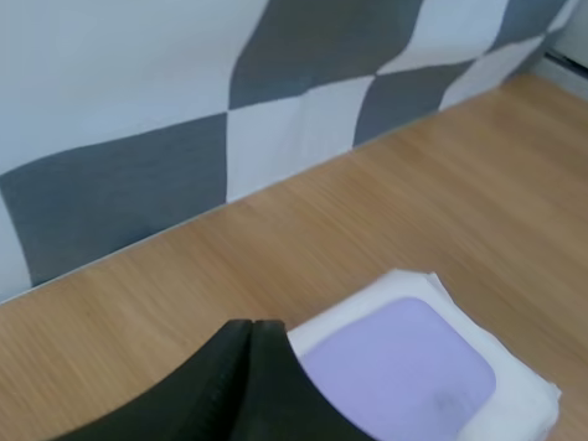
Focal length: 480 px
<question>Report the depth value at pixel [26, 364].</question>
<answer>approx. 28.7 centimeters</answer>
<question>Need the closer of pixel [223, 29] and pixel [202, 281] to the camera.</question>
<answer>pixel [223, 29]</answer>
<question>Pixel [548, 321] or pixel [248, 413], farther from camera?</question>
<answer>pixel [548, 321]</answer>
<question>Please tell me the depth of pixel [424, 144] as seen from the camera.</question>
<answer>approx. 51.8 centimeters</answer>
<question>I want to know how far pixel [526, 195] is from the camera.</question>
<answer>approx. 48.3 centimeters</answer>
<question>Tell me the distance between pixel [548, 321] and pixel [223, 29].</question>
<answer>approx. 32.0 centimeters</answer>
